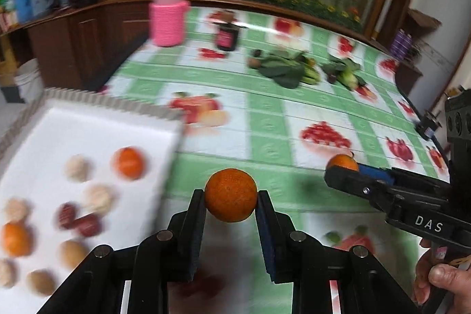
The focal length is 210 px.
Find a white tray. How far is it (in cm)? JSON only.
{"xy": [65, 123], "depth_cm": 21.9}
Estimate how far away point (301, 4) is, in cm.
105.6
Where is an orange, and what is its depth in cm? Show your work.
Position in the image: (231, 191)
Endpoints: (231, 168), (231, 222)
Size in the image = 222 - 168 = 54 px
True size ≈ 3.1 cm
Distance = focal length * true size / size in the image = 210 * 3.1 / 54 = 12.1 cm
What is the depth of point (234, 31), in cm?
40.9
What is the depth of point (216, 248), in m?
0.17
